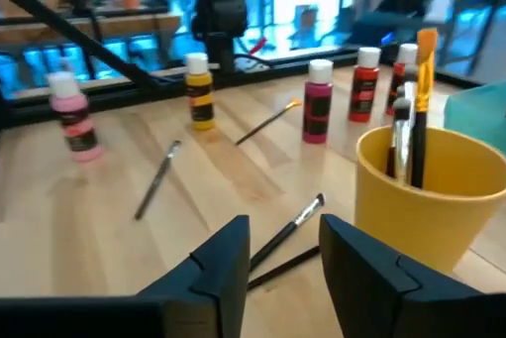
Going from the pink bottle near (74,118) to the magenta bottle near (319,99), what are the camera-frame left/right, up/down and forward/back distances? Right by 276 millimetres; up by 27 millimetres; forward by 29 millimetres.
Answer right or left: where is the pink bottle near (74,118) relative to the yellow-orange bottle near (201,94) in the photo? Left.
